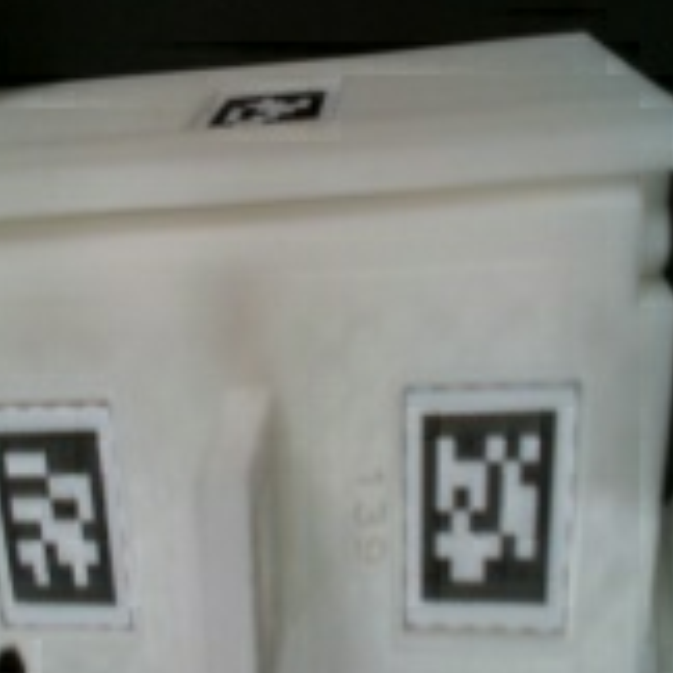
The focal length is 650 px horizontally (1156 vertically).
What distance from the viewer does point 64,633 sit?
118mm

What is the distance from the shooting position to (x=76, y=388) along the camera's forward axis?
106 millimetres

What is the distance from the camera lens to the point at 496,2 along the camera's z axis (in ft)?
0.466

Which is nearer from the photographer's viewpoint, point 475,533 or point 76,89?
point 475,533

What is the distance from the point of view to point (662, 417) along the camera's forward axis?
98mm

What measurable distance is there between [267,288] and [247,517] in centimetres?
2.0

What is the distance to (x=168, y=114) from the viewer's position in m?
0.119

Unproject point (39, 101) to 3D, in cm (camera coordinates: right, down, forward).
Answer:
(-6.3, -2.8, 13.9)

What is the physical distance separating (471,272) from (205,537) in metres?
0.043

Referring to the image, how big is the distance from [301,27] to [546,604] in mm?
85

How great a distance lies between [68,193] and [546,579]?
0.266 ft

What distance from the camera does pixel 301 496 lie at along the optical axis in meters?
0.106

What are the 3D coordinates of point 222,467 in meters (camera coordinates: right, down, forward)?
(-0.016, 0.010, 0.090)

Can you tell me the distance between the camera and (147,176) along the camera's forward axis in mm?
96

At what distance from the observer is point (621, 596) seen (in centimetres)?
10.5

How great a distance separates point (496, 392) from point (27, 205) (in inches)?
2.86

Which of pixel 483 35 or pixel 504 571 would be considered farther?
pixel 483 35

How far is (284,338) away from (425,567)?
0.031 metres

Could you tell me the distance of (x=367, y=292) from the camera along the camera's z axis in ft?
0.320

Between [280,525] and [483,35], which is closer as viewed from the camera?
[280,525]

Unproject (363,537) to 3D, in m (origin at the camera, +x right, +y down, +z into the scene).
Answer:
(0.004, 0.019, 0.107)
